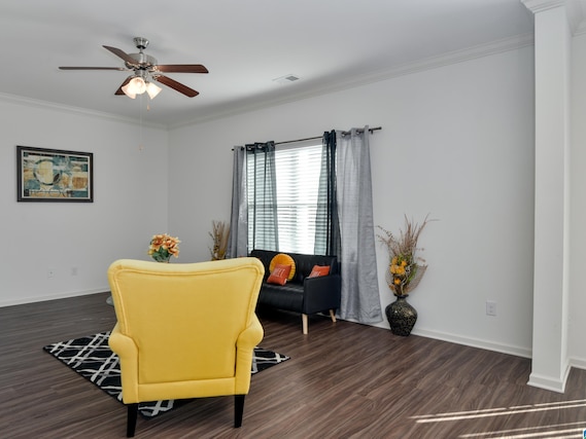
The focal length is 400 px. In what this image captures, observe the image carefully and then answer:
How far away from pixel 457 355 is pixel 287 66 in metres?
3.24

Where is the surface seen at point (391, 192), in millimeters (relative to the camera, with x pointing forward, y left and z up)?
(4291, -1059, 288)

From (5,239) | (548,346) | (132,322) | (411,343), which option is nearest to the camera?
(132,322)

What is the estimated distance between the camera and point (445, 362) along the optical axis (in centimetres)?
336

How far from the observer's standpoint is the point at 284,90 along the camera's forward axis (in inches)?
196

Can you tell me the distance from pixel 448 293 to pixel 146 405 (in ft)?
9.41

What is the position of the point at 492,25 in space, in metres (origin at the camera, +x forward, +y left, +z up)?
(3.30, -1.63, 1.59)

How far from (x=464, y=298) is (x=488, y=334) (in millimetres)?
366

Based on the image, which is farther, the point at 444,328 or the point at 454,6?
the point at 444,328

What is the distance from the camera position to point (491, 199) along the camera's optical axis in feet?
12.1

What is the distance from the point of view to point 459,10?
10.1 feet

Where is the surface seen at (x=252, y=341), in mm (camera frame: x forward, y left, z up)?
(2259, 232, -702)

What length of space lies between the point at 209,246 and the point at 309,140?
252 cm

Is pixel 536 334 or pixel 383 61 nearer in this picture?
pixel 536 334

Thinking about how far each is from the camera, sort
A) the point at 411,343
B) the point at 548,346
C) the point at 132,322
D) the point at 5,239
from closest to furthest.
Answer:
the point at 132,322 < the point at 548,346 < the point at 411,343 < the point at 5,239

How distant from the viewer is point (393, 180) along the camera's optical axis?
14.0 feet

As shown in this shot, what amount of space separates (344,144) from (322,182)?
1.68 ft

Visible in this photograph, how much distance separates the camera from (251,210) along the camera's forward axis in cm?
556

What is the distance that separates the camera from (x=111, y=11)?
2952 mm

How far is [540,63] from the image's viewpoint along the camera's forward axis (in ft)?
9.43

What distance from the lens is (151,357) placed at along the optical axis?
83.6 inches

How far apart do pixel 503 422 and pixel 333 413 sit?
101cm

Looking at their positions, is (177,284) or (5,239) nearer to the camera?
(177,284)
